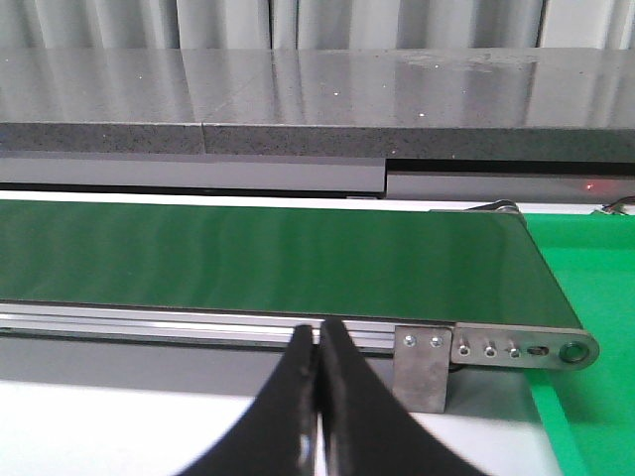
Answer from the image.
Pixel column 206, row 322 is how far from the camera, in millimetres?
Around 307 millimetres.
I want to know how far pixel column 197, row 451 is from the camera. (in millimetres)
Around 295 millimetres.
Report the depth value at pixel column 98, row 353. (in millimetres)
Around 372 millimetres.
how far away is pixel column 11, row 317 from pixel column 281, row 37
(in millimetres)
Around 984 millimetres.
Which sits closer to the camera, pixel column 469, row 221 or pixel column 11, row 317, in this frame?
Pixel column 11, row 317.
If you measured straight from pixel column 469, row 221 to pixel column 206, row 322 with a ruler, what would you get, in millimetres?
Around 221 millimetres.
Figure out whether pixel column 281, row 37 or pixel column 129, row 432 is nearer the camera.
Pixel column 129, row 432.
